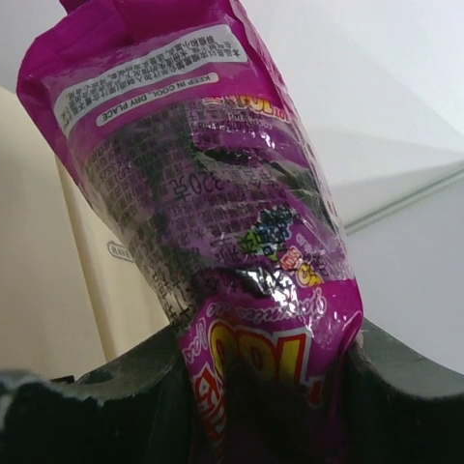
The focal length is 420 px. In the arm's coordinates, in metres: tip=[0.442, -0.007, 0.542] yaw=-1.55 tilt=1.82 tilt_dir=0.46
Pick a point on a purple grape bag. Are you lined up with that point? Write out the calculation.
Purple grape bag: at (152, 92)
Spot straight below the gripper: (50, 403)
Offset right in the image ≈ -0.073 m (measured parallel to the ground, though from here the point appears right of the landing spot)
Offset up in the image ≈ -0.026 m (measured parallel to the ground, though from here the point appears above the landing spot)
Image right, in the arm's axes = (cos(yaw), sin(yaw)) = (cos(-1.55), sin(-1.55)) = (0.021, -1.000)
Image up, in the arm's axes = (-sin(yaw), cos(yaw)) = (1.000, 0.021)
Move = offset right * image right + offset up * image up = -0.073 * (0.021, -1.000) + (-0.026) * (1.000, 0.021) = (-0.028, 0.072) m
New position = tip + move = (0.442, -0.007) + (-0.028, 0.072) = (0.414, 0.065) m
Distance to move = sqrt((-0.028)^2 + 0.072^2) = 0.077 m
Lined up (within 0.02 m)? 0.077 >= 0.02, so no
